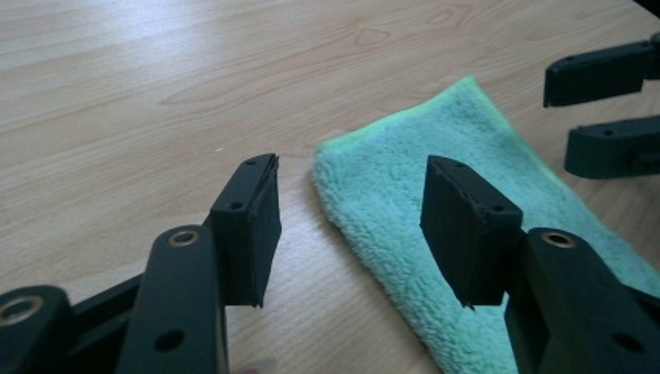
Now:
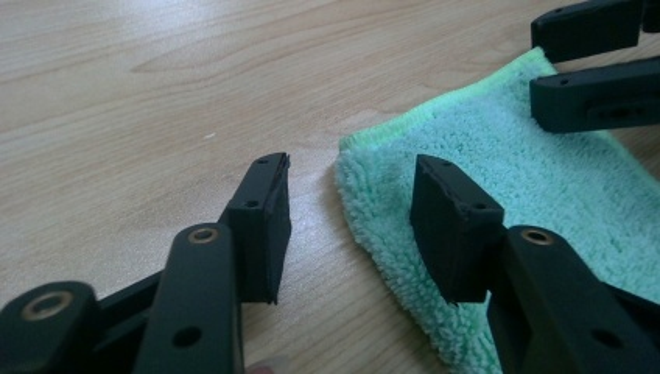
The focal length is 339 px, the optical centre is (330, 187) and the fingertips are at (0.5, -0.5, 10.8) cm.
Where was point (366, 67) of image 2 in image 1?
[336, 97]
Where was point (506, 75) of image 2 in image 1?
[445, 97]
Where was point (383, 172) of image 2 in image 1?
[346, 169]
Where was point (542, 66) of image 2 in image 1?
[473, 89]
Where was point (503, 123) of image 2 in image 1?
[440, 135]
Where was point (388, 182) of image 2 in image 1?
[350, 176]
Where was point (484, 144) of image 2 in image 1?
[425, 149]
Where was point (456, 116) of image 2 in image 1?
[403, 129]
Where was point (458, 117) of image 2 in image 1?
[404, 130]
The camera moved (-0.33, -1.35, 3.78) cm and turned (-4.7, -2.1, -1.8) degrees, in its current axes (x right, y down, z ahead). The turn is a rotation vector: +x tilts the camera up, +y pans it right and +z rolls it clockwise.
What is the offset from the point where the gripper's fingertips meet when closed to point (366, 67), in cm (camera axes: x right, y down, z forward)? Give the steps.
In image 1: (336, 97)
Lens distortion: small
Corrected for the turn = (336, 97) rotated by (4.7, 2.1, 1.8) degrees = (352, 67)
Parallax in x = 352 − 366 = -14 px
Pixels from centre = 352 − 330 = 22 px
Depth = (focal length × move right − pixels from centre × move ahead) / parallax = (339 × (-0.33) − 22 × 3.78) / (-14) = (-111.87 − 83.16) / (-14) = -195.03 / (-14) = 13.9 cm
Right of the camera = (x − centre x) × depth / focal length = (366 − 330) × 13.9 / 339 = 1.5 cm
Down from the camera = (y − centre y) × depth / focal length = (67 − 187) × 13.9 / 339 = -4.9 cm
From the fingertips = (right, down, depth) − fingertips = (1.5, -4.9, 13.9) − (0.5, -0.5, 10.8) = (1.0, -4.4, 3.1) cm
Would closing now pinch that exact spot? no
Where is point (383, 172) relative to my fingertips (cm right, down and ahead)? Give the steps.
In image 1: (346, 169)
Lens distortion: small
Corrected for the turn = (346, 169) rotated by (4.7, 2.1, 1.8) degrees = (360, 142)
Parallax in y = 142 − 172 = -30 px
Pixels from centre = 142 − 187 = -45 px
Depth = (focal length × move down − pixels from centre × move ahead) / parallax = (339 × (-1.35) − (-45) × 3.78) / (-30) = (-457.65 − (-170.1)) / (-30) = -287.55 / (-30) = 9.6 cm
Right of the camera = (x − centre x) × depth / focal length = (383 − 330) × 9.6 / 339 = 1.5 cm
Down from the camera = (y − centre y) × depth / focal length = (172 − 187) × 9.6 / 339 = -0.4 cm
From the fingertips = (right, down, depth) − fingertips = (1.5, -0.4, 9.6) − (0.5, -0.5, 10.8) = (1.0, 0.1, -1.2) cm
Would closing now pinch that exact spot? yes
